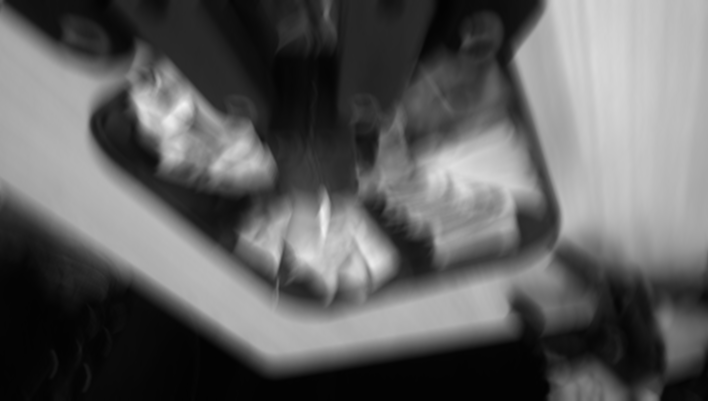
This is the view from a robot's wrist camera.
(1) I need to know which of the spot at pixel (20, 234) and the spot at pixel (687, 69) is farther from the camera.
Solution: the spot at pixel (20, 234)
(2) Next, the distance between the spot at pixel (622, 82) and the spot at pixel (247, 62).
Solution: 28.0 cm
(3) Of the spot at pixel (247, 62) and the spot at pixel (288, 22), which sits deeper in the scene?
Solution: the spot at pixel (288, 22)
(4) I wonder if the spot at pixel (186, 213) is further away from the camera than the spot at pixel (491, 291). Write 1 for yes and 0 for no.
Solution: 0
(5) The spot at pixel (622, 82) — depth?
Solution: 24.6 cm
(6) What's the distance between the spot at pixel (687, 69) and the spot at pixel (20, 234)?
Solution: 201.1 cm
